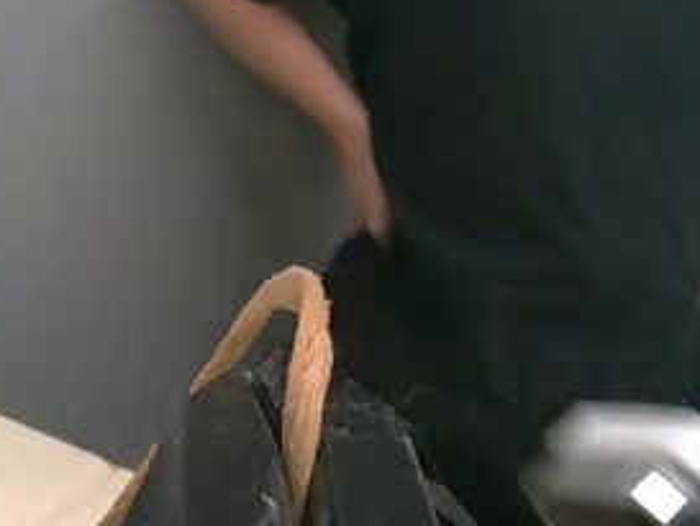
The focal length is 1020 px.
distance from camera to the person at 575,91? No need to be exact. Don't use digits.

thirty-five inches

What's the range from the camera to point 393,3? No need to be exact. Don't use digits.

thirty-six inches

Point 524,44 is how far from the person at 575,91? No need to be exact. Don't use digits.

two inches

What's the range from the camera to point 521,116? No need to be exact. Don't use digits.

thirty-five inches

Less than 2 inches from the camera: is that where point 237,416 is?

nope

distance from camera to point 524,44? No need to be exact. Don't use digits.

thirty-five inches

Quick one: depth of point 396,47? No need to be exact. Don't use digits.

thirty-six inches

